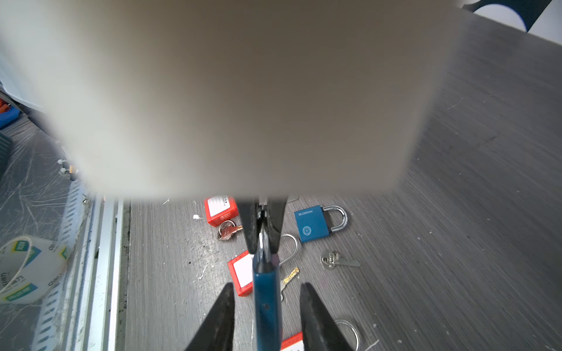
For a time-of-flight sensor at the lens, would the blue padlock at (265, 289) or the silver key at (339, 261) return its echo earlier? Answer the blue padlock at (265, 289) or the silver key at (339, 261). -> the blue padlock
Does the blue padlock at (265, 289) fall short of being as far from the camera as the gold key at (290, 276)? -> yes
